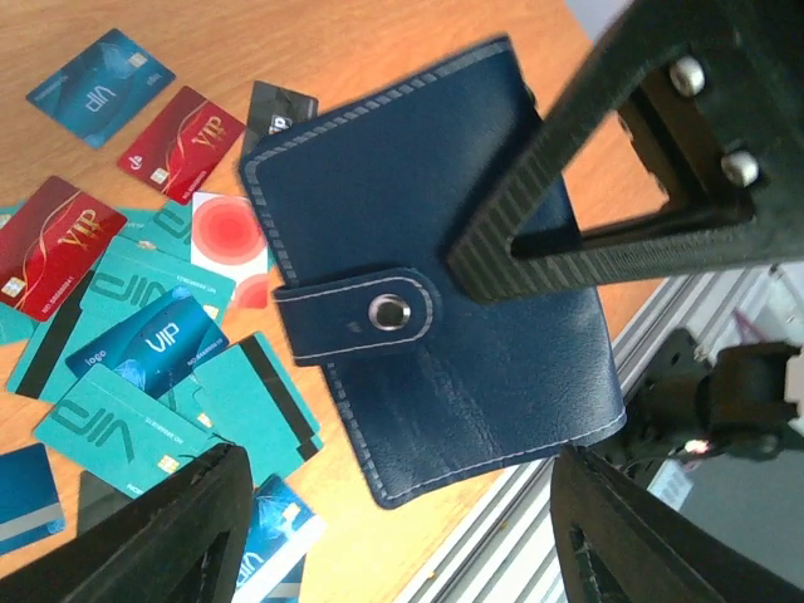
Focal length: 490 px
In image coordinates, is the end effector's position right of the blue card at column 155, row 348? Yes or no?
Yes
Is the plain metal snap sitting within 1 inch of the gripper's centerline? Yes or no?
Yes
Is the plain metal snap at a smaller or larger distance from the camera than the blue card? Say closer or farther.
Closer
